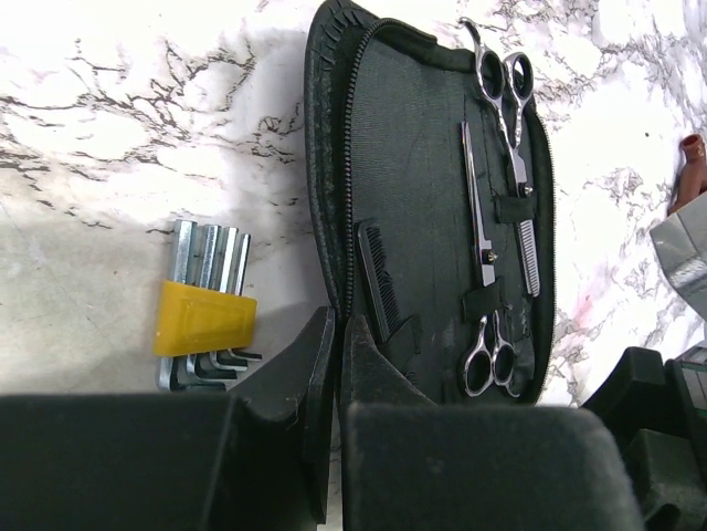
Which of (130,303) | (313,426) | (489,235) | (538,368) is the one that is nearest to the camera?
(313,426)

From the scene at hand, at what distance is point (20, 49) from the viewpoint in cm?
11.2

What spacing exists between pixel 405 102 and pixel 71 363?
163mm

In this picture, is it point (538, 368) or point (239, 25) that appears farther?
point (538, 368)

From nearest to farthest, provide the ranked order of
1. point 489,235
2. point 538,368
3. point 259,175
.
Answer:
point 259,175
point 489,235
point 538,368

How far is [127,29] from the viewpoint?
12.7 cm

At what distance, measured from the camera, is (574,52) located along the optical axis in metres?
0.308

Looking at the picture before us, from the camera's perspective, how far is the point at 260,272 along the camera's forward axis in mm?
161

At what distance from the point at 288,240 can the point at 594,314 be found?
0.305m

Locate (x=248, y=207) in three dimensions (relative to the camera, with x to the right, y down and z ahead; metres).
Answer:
(-0.039, -0.023, 0.156)

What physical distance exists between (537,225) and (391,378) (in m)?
0.213

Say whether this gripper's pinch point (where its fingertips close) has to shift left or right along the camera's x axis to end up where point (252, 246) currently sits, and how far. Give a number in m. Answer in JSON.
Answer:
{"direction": "left", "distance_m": 0.032}

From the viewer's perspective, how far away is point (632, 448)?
125mm

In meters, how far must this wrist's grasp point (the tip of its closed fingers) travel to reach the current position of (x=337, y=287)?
0.013

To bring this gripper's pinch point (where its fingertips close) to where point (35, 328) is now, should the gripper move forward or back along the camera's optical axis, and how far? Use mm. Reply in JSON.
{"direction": "back", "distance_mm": 31}

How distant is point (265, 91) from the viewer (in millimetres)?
157

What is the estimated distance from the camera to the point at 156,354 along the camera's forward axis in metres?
0.132

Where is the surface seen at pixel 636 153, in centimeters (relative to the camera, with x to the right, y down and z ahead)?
(26.3, -11.0, 40.1)

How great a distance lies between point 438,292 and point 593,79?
0.243 metres

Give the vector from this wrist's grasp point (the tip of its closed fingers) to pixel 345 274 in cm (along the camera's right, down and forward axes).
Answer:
(0.2, -1.7, 0.6)

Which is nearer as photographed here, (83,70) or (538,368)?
(83,70)

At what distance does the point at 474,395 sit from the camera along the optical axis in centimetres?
23.5

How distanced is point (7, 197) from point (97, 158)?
2.4cm

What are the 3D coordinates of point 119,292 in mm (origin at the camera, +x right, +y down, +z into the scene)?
(-72, 7, 131)

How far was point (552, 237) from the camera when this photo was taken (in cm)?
27.4

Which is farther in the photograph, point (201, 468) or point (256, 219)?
point (256, 219)

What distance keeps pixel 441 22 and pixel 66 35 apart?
0.167 meters
